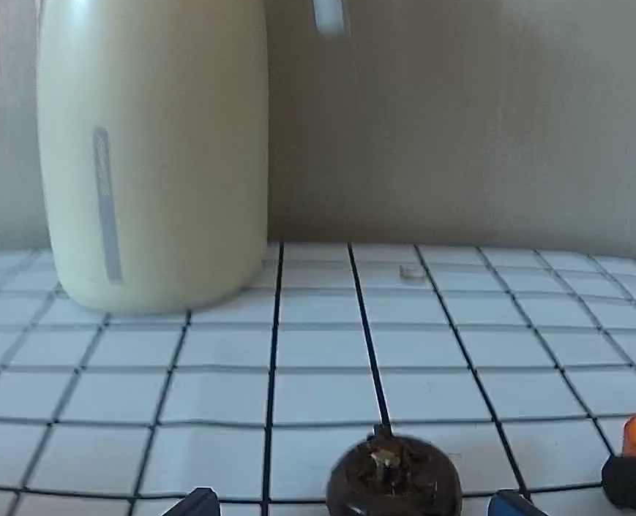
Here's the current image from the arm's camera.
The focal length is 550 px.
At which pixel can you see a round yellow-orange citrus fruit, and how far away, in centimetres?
I can't tell, because I don't see any round yellow-orange citrus fruit.
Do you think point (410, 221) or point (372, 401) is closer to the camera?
Point (372, 401).
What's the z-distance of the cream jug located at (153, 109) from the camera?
25.2 centimetres.
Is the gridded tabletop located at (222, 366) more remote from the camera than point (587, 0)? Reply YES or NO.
NO.
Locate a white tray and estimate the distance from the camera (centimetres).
I can't tell, because I don't see any white tray.
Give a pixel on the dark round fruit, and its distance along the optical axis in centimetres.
(394, 494), 14.9 centimetres
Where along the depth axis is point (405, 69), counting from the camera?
37.4 centimetres.
